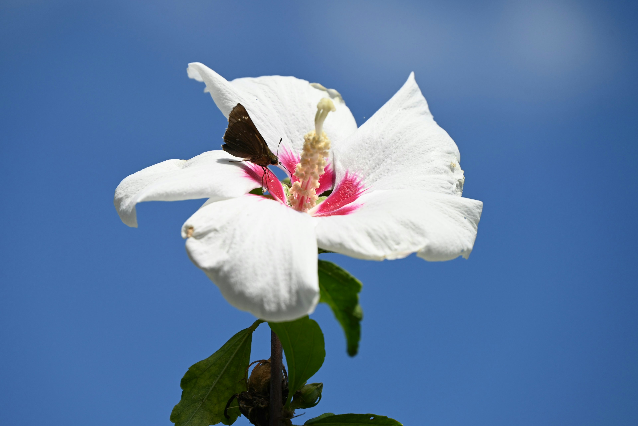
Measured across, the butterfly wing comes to 0.011 m.
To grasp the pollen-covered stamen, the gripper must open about 0.008 m.
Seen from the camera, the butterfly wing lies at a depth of 0.173 m.
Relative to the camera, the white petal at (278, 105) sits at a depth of 0.208 m.
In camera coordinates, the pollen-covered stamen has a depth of 0.185 m.
